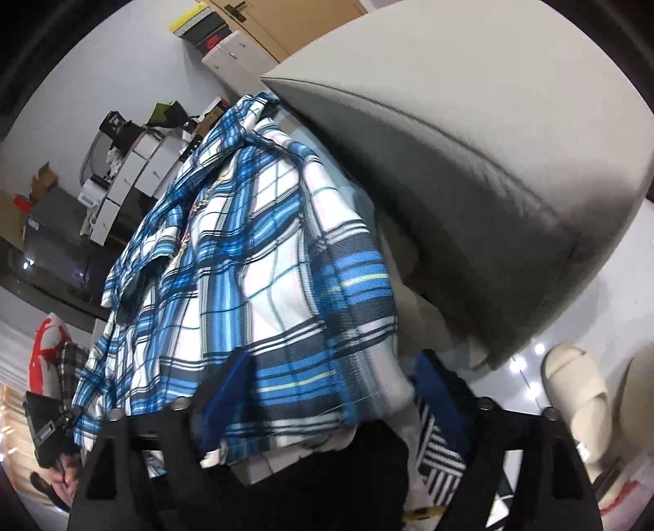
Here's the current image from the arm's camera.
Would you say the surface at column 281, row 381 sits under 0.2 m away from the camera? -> yes
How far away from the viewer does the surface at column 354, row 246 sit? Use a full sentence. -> As far as I can tell, the surface at column 354, row 246 is 0.108 m from the camera.
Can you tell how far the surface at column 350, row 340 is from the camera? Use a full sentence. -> The distance from the camera to the surface at column 350, row 340 is 0.098 m.
